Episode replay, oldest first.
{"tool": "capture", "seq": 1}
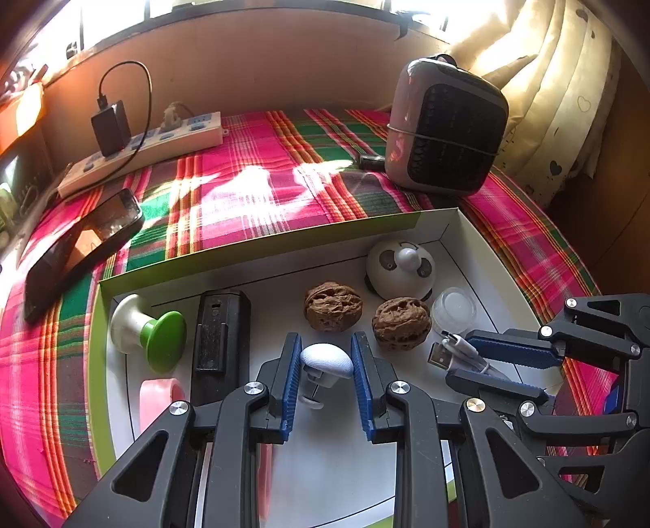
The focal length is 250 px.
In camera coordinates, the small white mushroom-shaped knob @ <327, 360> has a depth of 10.1 cm.
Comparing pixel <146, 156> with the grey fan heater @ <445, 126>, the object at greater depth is pixel <146, 156>.
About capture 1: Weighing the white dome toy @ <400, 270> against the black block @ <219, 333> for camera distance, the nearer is the black block.
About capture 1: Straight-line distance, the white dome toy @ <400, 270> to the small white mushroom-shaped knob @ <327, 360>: 7.1 cm.
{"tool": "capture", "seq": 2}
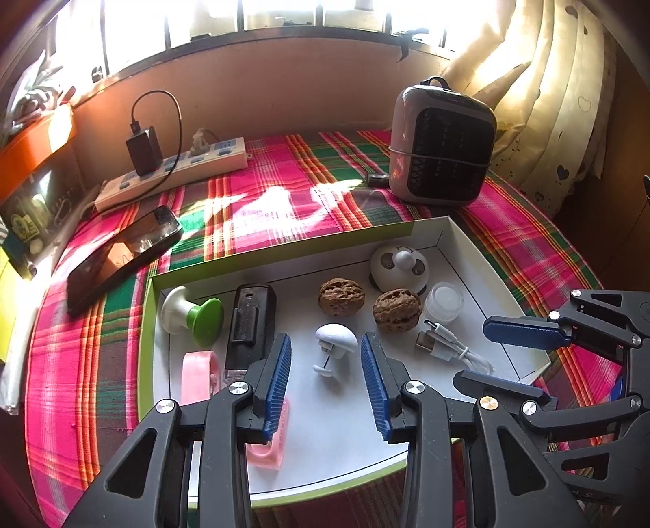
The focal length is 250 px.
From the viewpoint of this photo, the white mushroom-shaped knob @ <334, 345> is 13.7 cm away.
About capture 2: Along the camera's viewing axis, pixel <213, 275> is 16.0 cm out.
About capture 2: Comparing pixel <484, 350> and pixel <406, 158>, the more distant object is pixel <406, 158>.
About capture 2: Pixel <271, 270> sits 17.5 cm from the camera.
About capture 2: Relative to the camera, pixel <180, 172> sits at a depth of 27.8 cm.
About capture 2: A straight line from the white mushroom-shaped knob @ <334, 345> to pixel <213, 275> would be 9.4 cm long.
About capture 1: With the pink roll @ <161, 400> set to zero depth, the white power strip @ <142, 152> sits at 13.0 cm.
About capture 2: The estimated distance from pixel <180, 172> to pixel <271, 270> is 23.3 cm.
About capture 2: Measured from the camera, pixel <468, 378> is 10.4 cm away.
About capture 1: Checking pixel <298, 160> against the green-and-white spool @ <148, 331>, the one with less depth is the green-and-white spool @ <148, 331>.
